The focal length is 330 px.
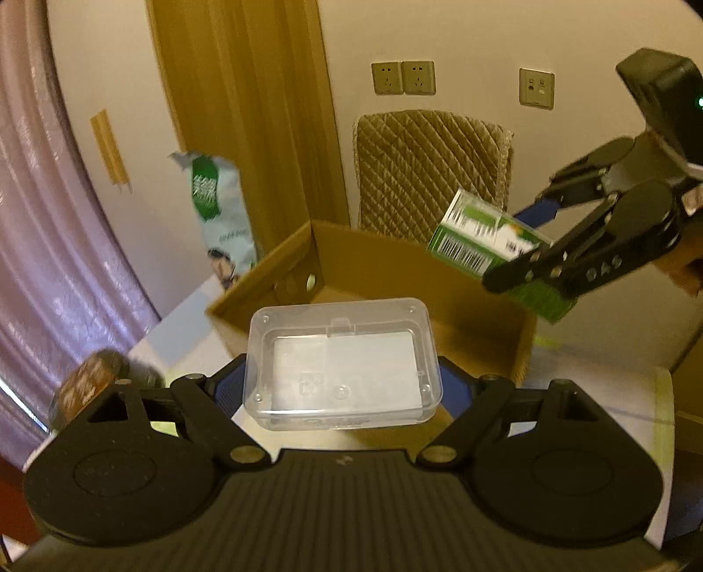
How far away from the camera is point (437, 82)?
668 mm

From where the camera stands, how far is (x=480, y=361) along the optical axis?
15.55 inches

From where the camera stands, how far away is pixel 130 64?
440mm

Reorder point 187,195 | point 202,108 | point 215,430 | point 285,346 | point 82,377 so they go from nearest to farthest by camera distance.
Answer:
1. point 215,430
2. point 285,346
3. point 82,377
4. point 202,108
5. point 187,195

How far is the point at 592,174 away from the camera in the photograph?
169 millimetres

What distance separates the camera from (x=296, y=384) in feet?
0.42

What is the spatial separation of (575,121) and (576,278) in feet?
2.24

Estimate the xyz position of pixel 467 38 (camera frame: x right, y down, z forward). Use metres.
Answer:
(0.281, -0.553, 0.555)

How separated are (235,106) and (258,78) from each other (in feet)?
0.30

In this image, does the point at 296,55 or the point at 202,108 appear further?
the point at 296,55

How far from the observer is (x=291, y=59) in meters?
0.66

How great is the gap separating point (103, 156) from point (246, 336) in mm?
798

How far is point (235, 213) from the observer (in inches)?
16.74

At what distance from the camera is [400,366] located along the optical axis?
0.13 metres

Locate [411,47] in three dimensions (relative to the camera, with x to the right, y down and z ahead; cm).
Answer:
(16.3, -56.7, 63.7)

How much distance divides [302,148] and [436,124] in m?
0.34

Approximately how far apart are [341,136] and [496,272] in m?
0.83

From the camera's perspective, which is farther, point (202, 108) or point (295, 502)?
point (202, 108)

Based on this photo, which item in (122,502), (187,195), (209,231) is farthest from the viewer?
(187,195)

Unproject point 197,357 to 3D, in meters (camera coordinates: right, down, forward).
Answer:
(-0.230, 0.119, 0.466)

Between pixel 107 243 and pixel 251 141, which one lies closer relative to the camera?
pixel 251 141

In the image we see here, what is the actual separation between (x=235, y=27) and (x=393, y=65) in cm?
40.1

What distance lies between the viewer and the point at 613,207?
0.13 m
